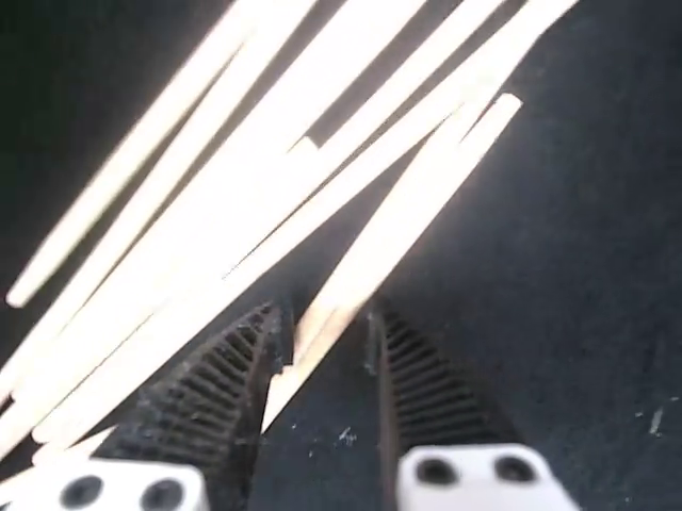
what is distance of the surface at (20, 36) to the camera About 9.9 centimeters from the camera.
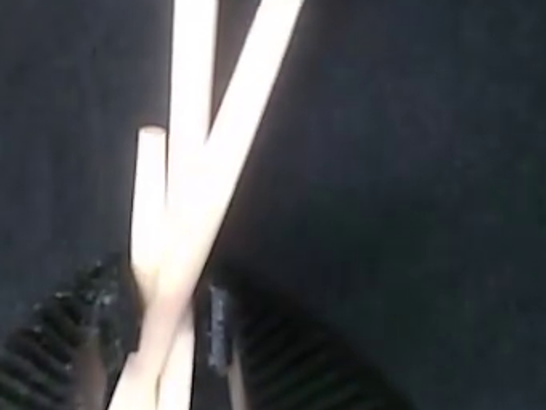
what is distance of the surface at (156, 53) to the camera About 10.2 centimeters from the camera.
